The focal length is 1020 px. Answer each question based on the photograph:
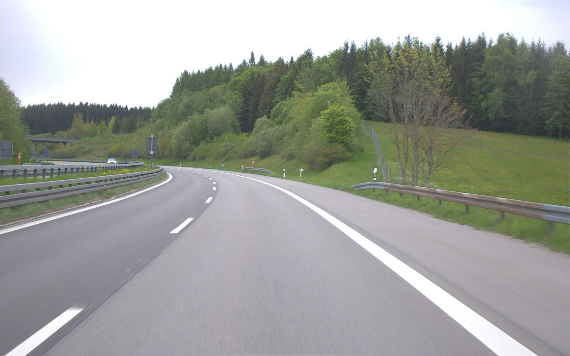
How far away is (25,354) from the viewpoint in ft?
26.7

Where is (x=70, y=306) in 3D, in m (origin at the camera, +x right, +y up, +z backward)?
(-2.30, -1.42, -10.98)

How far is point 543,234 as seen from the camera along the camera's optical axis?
66.4 ft

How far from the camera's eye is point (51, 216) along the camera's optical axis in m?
28.8

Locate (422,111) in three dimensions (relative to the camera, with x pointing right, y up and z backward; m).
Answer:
(8.40, 3.80, -61.52)

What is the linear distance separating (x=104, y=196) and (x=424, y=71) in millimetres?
26932

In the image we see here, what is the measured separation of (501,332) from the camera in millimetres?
9227

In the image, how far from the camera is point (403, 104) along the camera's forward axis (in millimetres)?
62364

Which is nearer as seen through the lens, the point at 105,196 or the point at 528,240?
the point at 528,240

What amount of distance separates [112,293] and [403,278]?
13.0 feet

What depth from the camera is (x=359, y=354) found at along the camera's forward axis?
821cm

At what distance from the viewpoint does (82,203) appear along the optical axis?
3471 centimetres

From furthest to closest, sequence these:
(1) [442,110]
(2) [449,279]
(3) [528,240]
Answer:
1. (1) [442,110]
2. (3) [528,240]
3. (2) [449,279]

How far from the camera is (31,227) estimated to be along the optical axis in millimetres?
24431

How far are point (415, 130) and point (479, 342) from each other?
5441 cm

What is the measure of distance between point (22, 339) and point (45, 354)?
2.98 feet

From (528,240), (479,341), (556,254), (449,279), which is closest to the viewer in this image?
(479,341)

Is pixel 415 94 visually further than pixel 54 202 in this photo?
Yes

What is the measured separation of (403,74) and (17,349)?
5238cm

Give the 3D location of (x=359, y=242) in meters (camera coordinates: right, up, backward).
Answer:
(1.46, -1.30, -19.53)

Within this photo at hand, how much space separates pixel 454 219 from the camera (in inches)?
1087

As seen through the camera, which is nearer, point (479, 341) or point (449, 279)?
point (479, 341)

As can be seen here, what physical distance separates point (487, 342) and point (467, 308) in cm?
207
